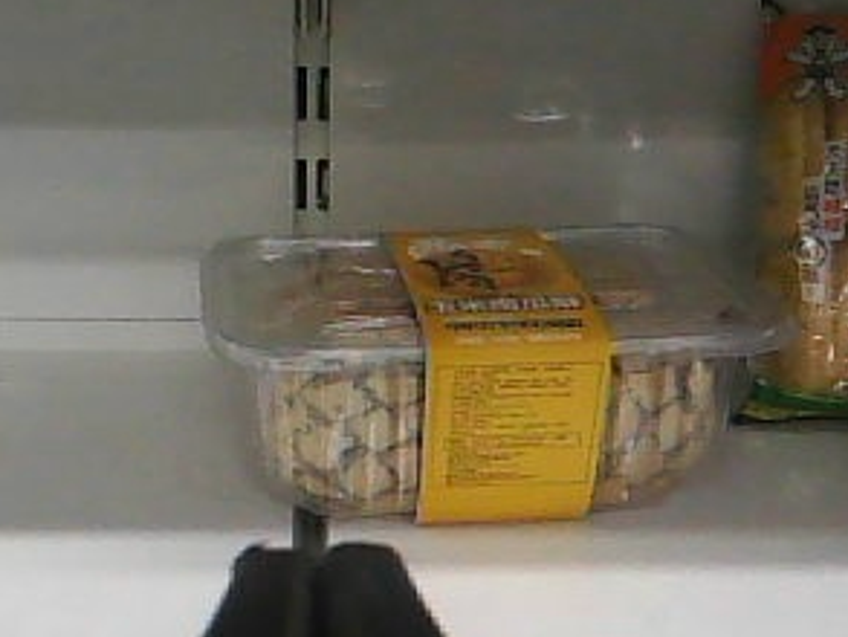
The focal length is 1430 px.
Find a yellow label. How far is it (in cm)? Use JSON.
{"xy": [519, 340], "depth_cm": 55.2}
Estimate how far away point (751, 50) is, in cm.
71.5
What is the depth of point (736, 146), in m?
0.733
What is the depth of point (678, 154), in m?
0.738
